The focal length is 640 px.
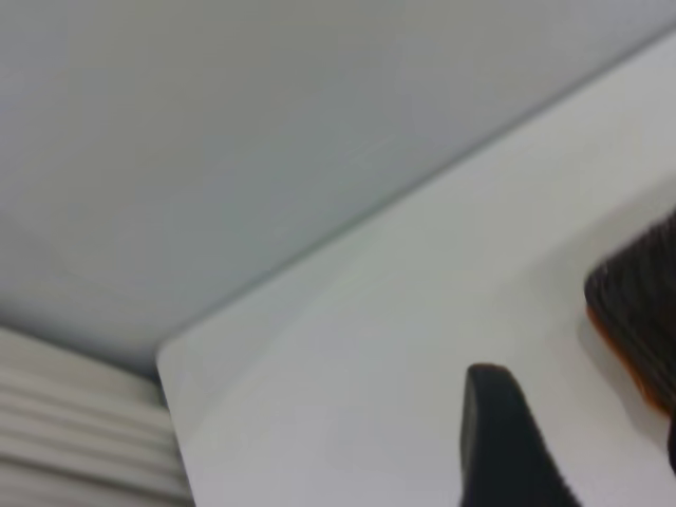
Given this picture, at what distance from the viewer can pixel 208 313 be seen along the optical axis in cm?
91.6

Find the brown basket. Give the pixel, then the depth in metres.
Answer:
(626, 358), 0.574 metres

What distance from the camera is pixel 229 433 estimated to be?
810mm

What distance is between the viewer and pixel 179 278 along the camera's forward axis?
2.817 ft

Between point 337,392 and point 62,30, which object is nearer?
point 62,30

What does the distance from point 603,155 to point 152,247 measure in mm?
564

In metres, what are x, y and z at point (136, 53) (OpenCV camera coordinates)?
(-0.193, -0.193, 0.605)

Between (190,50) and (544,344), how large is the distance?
481 millimetres

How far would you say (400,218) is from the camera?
863 mm

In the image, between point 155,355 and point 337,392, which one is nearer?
point 337,392

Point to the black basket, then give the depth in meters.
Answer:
(638, 300), 0.644 meters

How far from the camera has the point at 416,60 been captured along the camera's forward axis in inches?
29.38

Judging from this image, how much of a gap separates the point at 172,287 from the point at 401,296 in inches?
12.09

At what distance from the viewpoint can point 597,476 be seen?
644 mm

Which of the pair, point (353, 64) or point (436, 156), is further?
point (436, 156)

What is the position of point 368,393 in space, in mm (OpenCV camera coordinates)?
(27, 157, 768)

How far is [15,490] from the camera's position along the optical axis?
66.1 centimetres

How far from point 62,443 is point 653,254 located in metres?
0.654

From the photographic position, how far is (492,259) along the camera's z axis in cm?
78.8
